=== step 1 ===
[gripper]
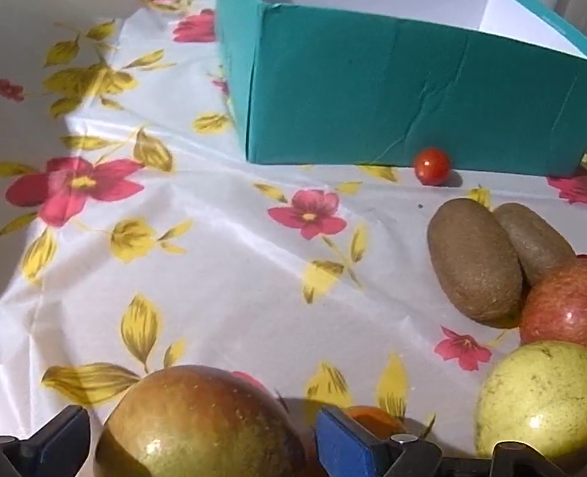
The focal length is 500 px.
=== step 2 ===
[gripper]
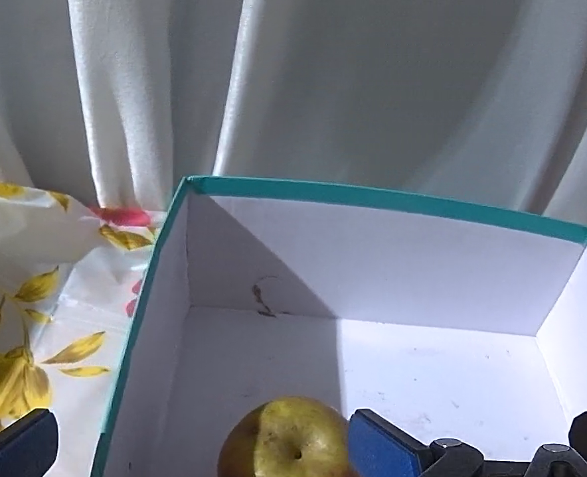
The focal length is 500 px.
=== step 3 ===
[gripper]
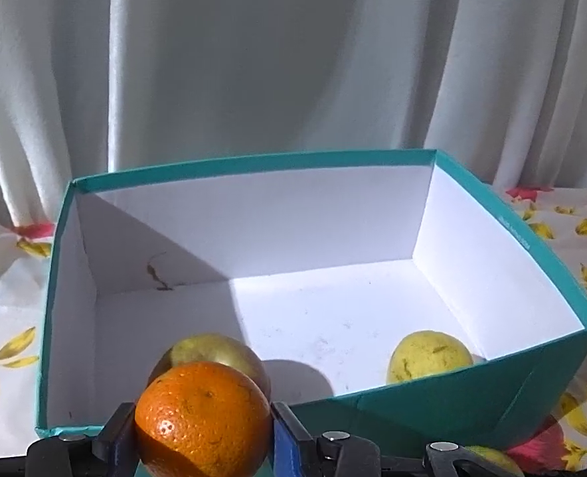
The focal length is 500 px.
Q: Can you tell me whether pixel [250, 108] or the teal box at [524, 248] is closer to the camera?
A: The teal box at [524, 248].
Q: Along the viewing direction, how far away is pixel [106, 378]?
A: Approx. 30.8 cm.
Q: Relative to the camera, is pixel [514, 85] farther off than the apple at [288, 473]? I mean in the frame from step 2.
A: Yes.
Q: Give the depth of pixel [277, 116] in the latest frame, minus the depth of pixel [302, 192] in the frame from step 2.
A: 18.3 cm.
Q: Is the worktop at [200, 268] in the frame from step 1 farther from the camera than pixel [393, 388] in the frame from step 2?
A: No.
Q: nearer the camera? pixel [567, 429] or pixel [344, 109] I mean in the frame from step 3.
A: Pixel [567, 429].
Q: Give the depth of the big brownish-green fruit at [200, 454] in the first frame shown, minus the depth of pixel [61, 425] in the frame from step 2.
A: -14.1 cm.
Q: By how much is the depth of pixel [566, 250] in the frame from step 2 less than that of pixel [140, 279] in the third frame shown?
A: 5.9 cm.
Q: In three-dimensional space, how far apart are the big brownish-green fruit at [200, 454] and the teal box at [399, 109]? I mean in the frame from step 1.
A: Approx. 25.3 cm.
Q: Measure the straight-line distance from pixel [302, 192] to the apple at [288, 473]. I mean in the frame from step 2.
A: Approx. 16.0 cm.
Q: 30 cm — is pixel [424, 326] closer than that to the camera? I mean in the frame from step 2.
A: No.
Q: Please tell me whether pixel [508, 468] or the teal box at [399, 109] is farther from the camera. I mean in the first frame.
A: The teal box at [399, 109].
